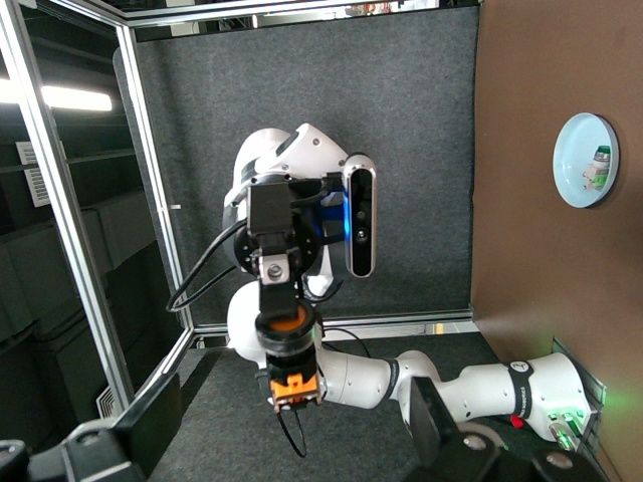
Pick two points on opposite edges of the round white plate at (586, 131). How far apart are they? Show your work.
True size: about 18.1 cm
Opposite edges: (585, 112), (585, 206)
Size in pixels = 206 - 112 = 94 px
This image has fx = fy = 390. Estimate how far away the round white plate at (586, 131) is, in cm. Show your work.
Depth = focal length * true size / size in pixels = 390 * 18.1 / 94 = 75.1 cm
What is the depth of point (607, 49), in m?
0.702
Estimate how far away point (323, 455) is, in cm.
104.3
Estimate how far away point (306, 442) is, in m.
1.093
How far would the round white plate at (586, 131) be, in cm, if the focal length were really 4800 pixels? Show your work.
Depth = focal length * true size / size in pixels = 4800 * 18.1 / 94 = 924.3 cm
